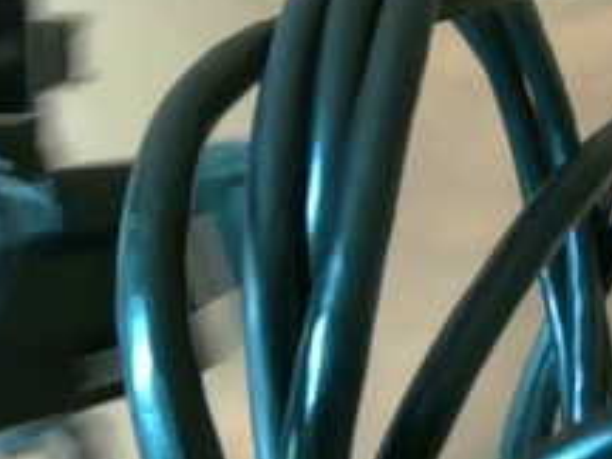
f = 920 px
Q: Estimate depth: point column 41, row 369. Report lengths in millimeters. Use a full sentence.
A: Point column 41, row 369 appears at a camera distance of 241 millimeters.
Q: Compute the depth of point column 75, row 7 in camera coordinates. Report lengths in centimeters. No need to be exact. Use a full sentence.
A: The depth of point column 75, row 7 is 90 centimeters.
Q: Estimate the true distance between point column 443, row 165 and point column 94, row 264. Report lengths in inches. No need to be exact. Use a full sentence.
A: The actual distance between point column 443, row 165 and point column 94, row 264 is close to 20 inches.
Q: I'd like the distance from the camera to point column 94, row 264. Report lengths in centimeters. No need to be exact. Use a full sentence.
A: From the lens, point column 94, row 264 is about 25 centimeters away.
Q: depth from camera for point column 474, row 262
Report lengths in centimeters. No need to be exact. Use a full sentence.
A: Looking through the camera, point column 474, row 262 is about 64 centimeters away.
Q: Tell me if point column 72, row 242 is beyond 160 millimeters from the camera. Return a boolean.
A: True
